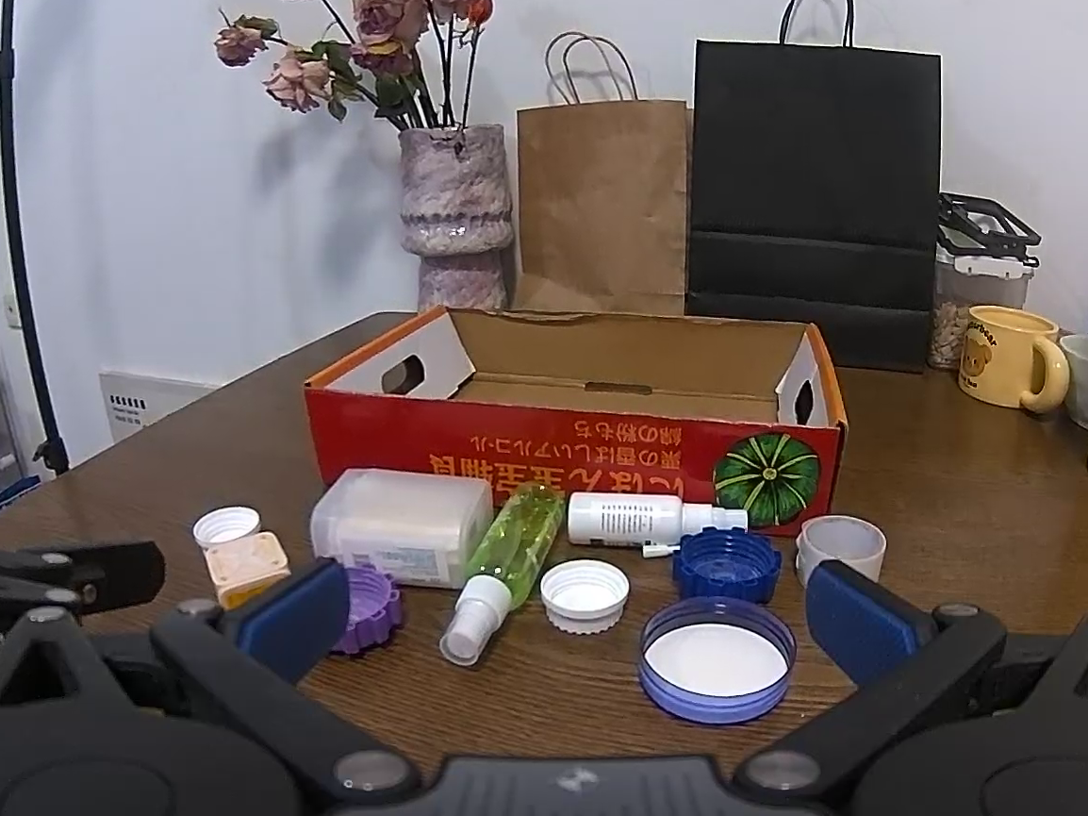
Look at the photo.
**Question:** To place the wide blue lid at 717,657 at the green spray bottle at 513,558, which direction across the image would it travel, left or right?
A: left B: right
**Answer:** A

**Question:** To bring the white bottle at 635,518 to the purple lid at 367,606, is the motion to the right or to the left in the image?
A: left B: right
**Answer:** A

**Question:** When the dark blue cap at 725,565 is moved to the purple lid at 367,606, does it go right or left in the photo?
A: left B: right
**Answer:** A

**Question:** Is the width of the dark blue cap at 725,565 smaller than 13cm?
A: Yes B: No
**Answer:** A

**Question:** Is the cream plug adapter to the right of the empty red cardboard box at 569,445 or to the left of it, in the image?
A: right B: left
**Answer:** B

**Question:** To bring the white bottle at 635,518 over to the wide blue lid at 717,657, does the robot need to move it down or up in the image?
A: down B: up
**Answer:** A

